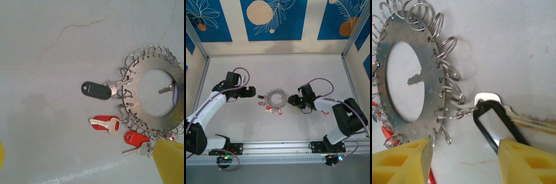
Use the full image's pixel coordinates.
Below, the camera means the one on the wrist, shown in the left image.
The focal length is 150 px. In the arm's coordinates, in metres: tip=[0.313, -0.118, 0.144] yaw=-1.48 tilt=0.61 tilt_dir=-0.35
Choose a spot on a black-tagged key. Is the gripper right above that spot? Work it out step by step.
Black-tagged key: at (96, 91)
Spot straight below the gripper: (53, 124)
Gap right in the picture: about 0.068 m
Gap up in the picture: about 0.049 m
Picture right, in the arm's axes = (cos(yaw), sin(yaw)) = (cos(-1.48), sin(-1.48)) = (0.091, -0.996)
Picture up, in the arm's axes = (-sin(yaw), cos(yaw)) = (0.996, 0.091)
Move = gap right * picture right + gap up * picture up = 0.068 * (0.091, -0.996) + 0.049 * (0.996, 0.091) = (0.055, -0.063) m
New position = tip + move = (0.313, -0.118) + (0.055, -0.063) = (0.368, -0.181) m
Distance to move = sqrt(0.055^2 + (-0.063)^2) = 0.084 m
Lined up (within 0.02 m)? 0.084 >= 0.02, so no
